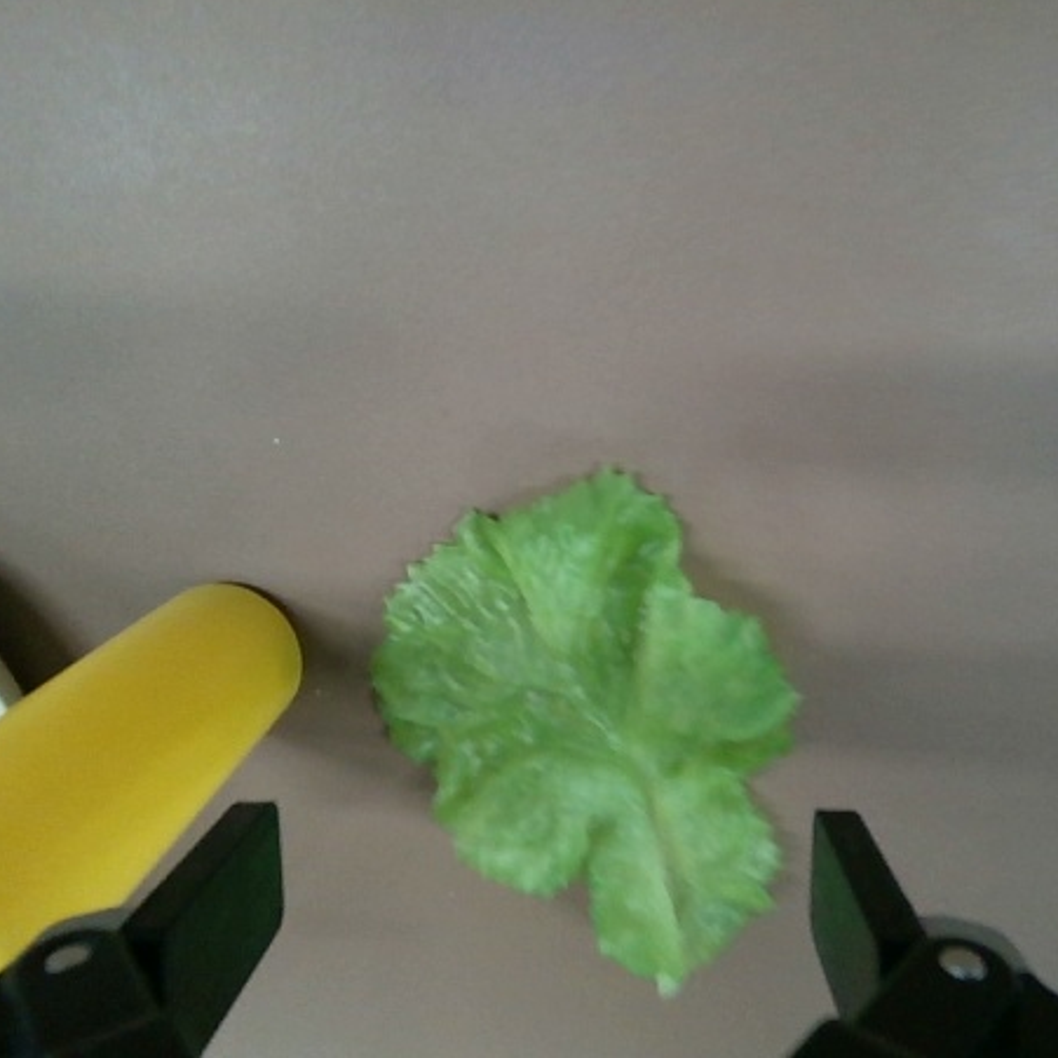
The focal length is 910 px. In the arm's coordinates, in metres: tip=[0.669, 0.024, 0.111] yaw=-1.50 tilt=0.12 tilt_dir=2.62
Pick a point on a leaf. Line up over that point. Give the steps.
Leaf: at (589, 707)
Where the gripper would land: (596, 631)
Gap right in the picture ≈ -0.003 m
Gap up in the picture ≈ -0.024 m
Picture right, in the arm's axes = (cos(yaw), sin(yaw)) = (cos(-1.50), sin(-1.50)) = (0.071, -0.997)
Picture up, in the arm's axes = (-sin(yaw), cos(yaw)) = (0.997, 0.071)
Move = gap right × picture right + gap up × picture up = -0.003 × (0.071, -0.997) + (-0.024) × (0.997, 0.071) = (-0.024, 0.001) m
Goal = tip + move = (0.669, 0.024) + (-0.024, 0.001) = (0.645, 0.025) m
Distance to move = √((-0.024)² + 0.001²) = 0.024 m
Already lined up (within 0.02 m)? 0.024 ≥ 0.02, so no
